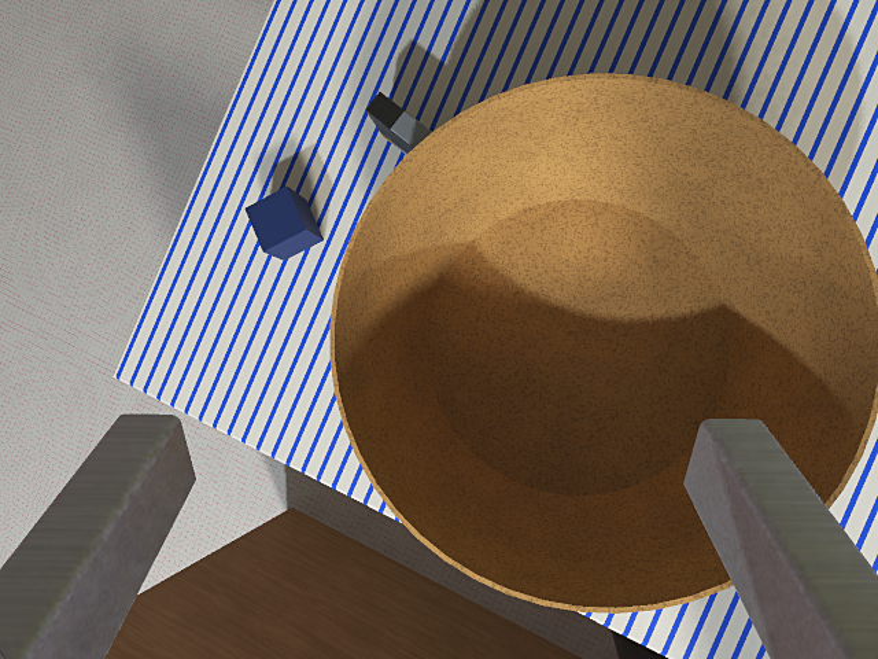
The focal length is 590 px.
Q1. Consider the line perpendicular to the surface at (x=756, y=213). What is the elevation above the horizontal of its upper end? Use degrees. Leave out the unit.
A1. 10

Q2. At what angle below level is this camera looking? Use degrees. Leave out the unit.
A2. 80

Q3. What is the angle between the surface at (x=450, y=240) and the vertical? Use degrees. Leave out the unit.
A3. 20

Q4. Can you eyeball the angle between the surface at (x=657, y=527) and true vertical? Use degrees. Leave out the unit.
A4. 14

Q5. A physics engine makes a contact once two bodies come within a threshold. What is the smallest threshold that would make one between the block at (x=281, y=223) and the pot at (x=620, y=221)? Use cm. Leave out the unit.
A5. 8

